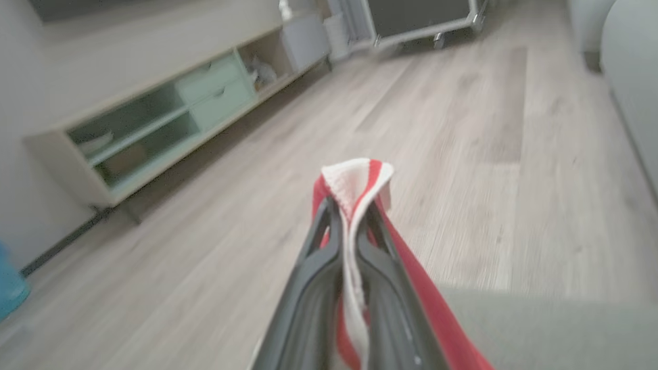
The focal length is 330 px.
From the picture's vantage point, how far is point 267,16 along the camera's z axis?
2.580 m

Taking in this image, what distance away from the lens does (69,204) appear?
158.7 centimetres

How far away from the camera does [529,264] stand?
2.234 feet

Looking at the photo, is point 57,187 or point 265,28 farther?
point 265,28

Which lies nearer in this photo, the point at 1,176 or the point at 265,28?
the point at 1,176

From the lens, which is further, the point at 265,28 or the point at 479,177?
the point at 265,28

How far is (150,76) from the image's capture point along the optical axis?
6.107 feet

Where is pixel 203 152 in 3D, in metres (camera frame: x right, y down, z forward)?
(-0.764, -0.200, 2.060)

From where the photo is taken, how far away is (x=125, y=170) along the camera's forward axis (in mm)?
1695

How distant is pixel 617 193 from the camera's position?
74.2cm

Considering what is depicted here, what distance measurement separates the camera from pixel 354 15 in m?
3.277

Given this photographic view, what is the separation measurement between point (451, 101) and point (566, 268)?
3.323ft

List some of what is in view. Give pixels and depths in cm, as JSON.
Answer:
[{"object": "pale wooden floor", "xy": [455, 124], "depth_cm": 129.0}, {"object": "low cabinet", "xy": [172, 117], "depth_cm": 164.2}]

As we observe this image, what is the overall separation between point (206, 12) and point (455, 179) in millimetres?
1978

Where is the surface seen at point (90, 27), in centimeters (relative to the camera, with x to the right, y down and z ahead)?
(-116.4, -77.2, 161.8)

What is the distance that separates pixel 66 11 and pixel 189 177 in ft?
2.982

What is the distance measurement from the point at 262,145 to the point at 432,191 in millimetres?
1103

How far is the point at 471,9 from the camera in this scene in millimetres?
1969
